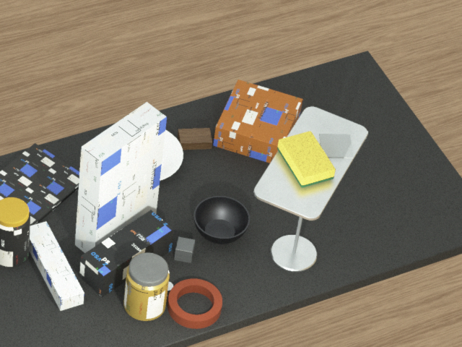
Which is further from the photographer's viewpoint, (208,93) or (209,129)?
(208,93)

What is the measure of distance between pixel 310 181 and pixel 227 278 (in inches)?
13.10

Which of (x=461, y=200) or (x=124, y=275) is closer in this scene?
(x=124, y=275)

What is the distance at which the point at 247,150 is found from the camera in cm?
420.1

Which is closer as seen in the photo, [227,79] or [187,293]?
[187,293]

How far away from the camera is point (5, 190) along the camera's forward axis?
13.341ft

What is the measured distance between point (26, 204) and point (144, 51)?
5.948 feet

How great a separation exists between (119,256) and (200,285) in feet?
0.575

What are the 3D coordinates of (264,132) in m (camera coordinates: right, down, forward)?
(0.073, -0.088, 4.184)

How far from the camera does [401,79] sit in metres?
5.665

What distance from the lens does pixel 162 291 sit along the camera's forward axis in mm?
3829

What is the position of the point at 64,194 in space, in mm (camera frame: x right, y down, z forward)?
(-351, 43, 4076)

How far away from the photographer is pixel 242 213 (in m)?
4.058

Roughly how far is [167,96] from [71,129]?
1.005ft

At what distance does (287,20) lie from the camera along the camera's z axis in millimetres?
5784

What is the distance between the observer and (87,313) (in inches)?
152.85

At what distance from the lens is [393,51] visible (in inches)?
225.99

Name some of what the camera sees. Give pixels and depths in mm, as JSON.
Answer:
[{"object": "block", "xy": [184, 249], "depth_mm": 3973}, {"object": "book", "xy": [38, 181], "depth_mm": 4092}]
